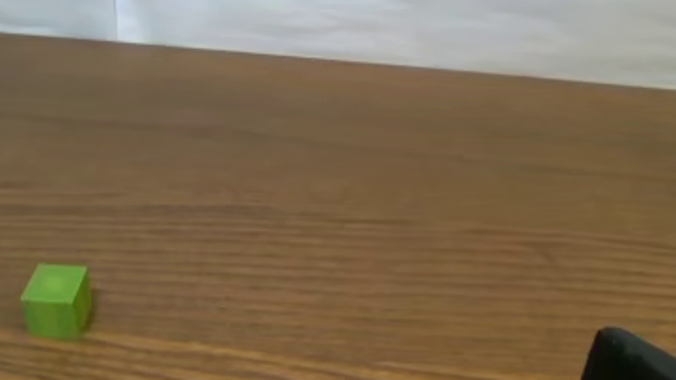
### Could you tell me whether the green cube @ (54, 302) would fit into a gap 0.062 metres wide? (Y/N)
Y

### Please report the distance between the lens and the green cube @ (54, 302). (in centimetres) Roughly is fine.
It's 30 centimetres away.

